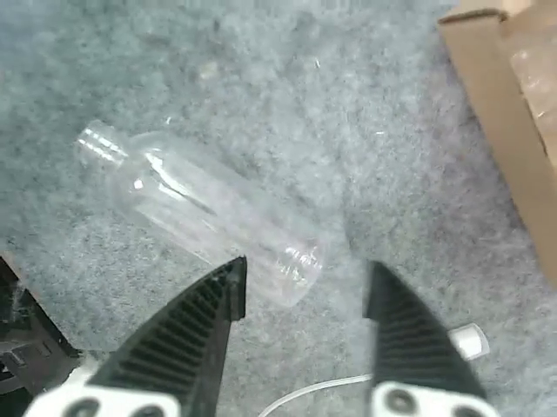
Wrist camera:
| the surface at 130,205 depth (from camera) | 194 millimeters |
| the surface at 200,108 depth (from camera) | 178 millimeters |
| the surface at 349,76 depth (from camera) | 175 millimeters |
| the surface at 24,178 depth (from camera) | 188 millimeters |
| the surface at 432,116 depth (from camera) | 182 millimeters |
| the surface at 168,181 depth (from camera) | 190 millimeters |
